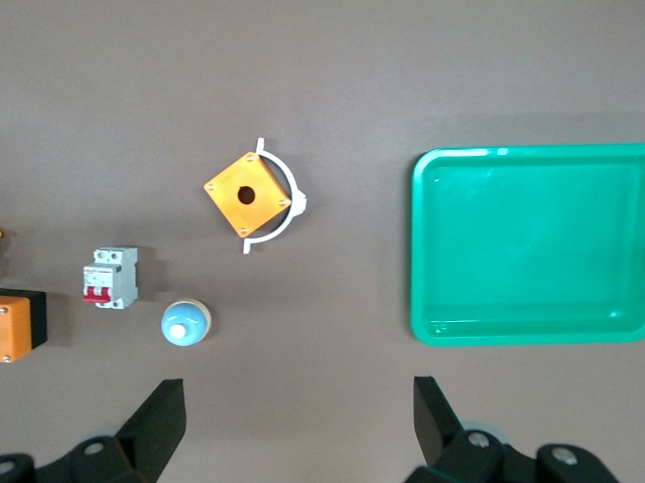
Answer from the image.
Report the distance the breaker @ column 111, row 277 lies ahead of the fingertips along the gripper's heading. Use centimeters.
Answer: 31.6 centimeters
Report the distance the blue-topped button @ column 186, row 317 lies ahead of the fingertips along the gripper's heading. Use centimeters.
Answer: 35.0 centimeters
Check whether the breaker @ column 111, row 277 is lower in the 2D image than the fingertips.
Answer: no
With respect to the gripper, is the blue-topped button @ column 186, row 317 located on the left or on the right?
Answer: left
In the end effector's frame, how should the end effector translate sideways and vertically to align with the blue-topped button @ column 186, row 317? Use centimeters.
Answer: left 17.0 centimeters, down 8.1 centimeters
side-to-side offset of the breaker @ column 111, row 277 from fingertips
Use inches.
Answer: left 9.8 inches
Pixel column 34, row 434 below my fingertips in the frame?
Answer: yes
